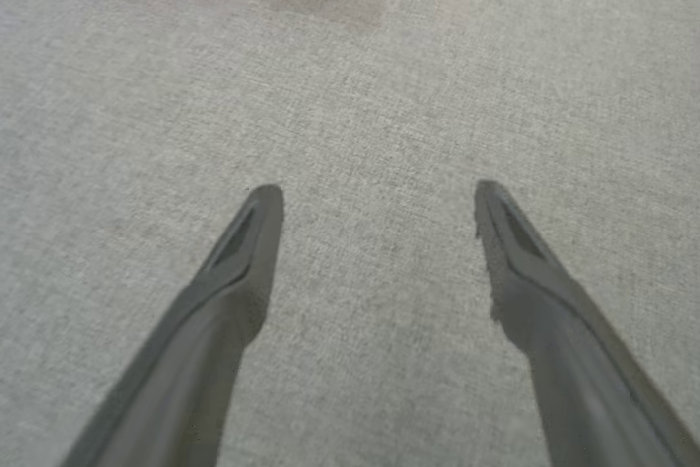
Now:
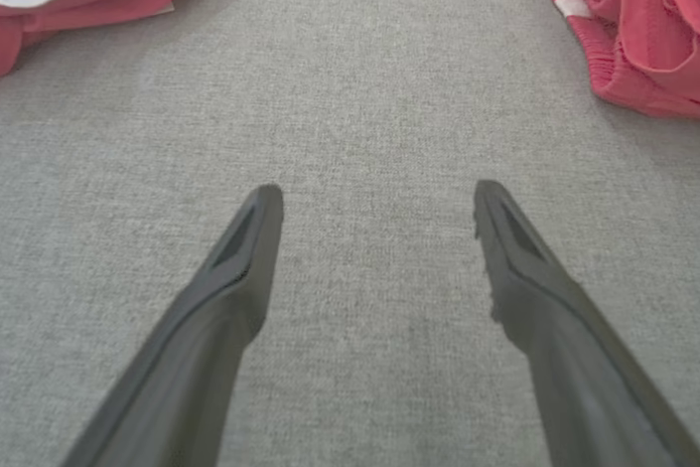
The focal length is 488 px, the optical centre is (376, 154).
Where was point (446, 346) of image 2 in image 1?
[649, 300]
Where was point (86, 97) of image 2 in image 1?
[341, 5]
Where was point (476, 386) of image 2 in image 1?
[671, 341]
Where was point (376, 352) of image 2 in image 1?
[587, 287]
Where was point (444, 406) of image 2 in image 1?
[642, 349]
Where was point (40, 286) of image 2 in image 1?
[307, 150]
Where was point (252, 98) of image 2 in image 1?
[485, 43]
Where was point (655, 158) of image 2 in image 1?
out of view
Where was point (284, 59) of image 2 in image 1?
[513, 16]
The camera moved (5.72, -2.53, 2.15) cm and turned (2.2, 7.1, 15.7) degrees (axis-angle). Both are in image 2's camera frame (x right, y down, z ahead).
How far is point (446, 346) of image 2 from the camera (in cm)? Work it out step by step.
Match in image 1: (649, 300)
Lens distortion: small
With the camera's turn undone = (649, 300) rotated by (-2.2, -7.1, -15.7) degrees = (606, 243)
Shift in x = 606 − 446 = 160 px
Pixels from centre = 606 − 376 = 230 px
Depth = (focal length × move right − pixels from centre × move ahead) ÷ shift = (488 × 5.72 − 230 × 2.15) ÷ 160 = (2791.36 − 494.5) ÷ 160 = 2296.86 ÷ 160 = 14.4 cm
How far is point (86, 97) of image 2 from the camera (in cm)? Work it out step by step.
Match in image 1: (341, 5)
Lens distortion: small
With the camera's turn undone = (341, 5) rotated by (-2.2, -7.1, -15.7) degrees = (244, 45)
Shift in x = 244 − 86 = 158 px
Pixels from centre = 244 − 376 = -132 px
Depth = (focal length × move right − pixels from centre × move ahead) ÷ shift = (488 × 5.72 − (-132) × 2.15) ÷ 158 = (2791.36 − (-283.8)) ÷ 158 = 3075.16 ÷ 158 = 19.5 cm
